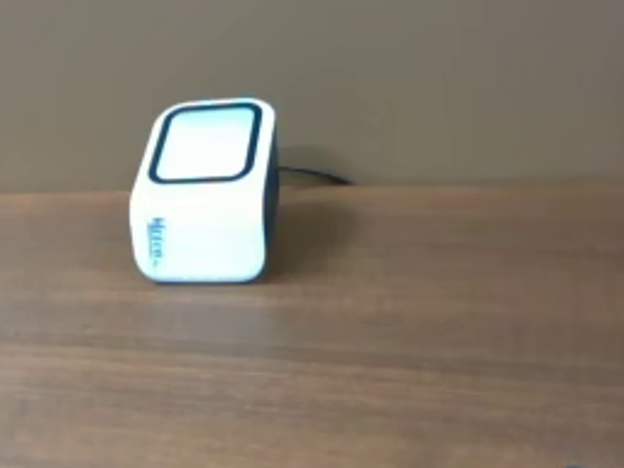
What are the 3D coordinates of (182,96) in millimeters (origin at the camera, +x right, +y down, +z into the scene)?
(-106, -111, 634)

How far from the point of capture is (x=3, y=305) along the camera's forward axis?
0.515 metres

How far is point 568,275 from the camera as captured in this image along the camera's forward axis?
500 mm

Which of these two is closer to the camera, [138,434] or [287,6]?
[138,434]

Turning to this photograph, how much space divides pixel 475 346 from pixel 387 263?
104 millimetres

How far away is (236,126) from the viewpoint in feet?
1.795

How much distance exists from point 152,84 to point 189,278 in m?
0.195

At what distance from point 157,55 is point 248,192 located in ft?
0.610

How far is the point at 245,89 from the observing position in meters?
0.624

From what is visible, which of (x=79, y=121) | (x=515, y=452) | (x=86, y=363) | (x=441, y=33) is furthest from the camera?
(x=79, y=121)

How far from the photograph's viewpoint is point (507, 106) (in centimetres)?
60.5

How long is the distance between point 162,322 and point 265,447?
0.436 ft

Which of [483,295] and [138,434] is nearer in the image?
[138,434]

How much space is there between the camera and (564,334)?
0.447 metres

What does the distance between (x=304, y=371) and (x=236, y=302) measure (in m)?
0.085

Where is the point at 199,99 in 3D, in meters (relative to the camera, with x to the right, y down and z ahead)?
(-0.092, -0.109, 0.634)

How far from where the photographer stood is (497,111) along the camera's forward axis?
23.95 inches

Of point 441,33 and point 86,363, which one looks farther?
point 441,33

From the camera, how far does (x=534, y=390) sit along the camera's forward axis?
40.8cm

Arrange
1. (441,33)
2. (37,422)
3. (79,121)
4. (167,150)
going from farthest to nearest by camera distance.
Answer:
(79,121)
(441,33)
(167,150)
(37,422)

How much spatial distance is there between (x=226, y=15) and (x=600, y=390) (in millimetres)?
365

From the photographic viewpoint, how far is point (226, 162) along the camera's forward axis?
0.521m

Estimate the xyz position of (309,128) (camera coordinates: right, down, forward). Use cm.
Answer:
(-0.4, -8.3, 63.3)
